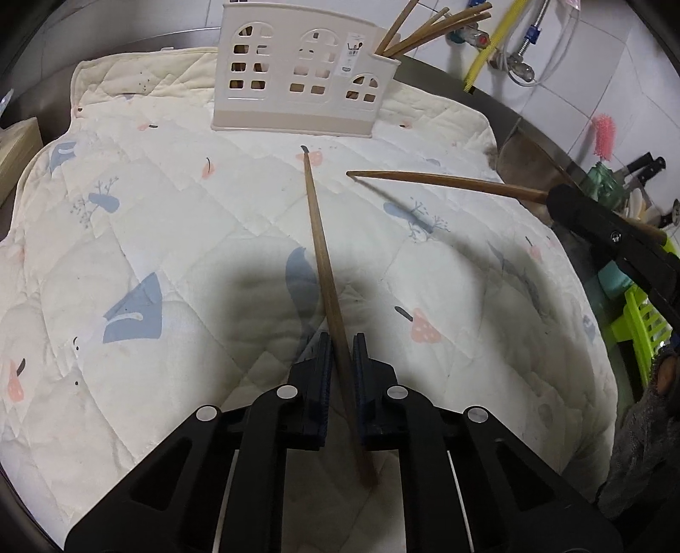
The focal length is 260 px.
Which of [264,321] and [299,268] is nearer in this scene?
[264,321]

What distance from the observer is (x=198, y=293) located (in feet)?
0.404

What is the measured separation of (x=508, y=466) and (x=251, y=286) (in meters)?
0.138

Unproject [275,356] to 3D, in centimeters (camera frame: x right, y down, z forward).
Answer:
(-3.2, 3.9, 11.7)

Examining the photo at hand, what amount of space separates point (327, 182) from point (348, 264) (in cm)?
8.5

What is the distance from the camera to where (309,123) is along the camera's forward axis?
24.8 centimetres

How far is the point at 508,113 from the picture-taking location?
1.315 ft

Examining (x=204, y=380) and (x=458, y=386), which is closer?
(x=204, y=380)

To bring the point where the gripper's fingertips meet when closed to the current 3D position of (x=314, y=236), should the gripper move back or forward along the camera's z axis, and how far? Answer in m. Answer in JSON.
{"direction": "forward", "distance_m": 0.033}

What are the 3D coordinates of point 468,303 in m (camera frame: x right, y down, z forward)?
(0.089, 0.020, 0.169)

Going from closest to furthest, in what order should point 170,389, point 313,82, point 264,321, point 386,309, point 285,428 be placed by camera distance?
1. point 285,428
2. point 170,389
3. point 264,321
4. point 386,309
5. point 313,82

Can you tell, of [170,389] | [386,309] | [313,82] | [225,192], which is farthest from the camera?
[313,82]

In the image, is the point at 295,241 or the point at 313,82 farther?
the point at 313,82

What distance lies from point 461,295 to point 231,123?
0.270 m

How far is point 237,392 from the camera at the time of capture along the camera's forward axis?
0.102 m

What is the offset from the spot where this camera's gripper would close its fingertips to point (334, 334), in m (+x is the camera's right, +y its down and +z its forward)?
(-0.004, -0.005, -0.003)

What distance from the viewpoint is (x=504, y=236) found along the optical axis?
0.793 feet

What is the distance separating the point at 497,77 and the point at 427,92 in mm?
191

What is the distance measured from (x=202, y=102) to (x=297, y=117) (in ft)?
0.485

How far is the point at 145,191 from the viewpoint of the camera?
0.494 feet

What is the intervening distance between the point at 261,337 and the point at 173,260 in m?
0.071

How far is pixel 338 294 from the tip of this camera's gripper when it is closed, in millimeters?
29

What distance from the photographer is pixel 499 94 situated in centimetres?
38.3

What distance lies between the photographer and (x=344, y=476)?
0.089 metres

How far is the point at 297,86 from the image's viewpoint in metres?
0.208

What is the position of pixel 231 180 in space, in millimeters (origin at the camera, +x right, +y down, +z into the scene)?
(-86, -73, 181)

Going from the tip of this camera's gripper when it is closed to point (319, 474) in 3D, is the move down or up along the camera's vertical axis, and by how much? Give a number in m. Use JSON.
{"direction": "down", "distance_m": 0.050}
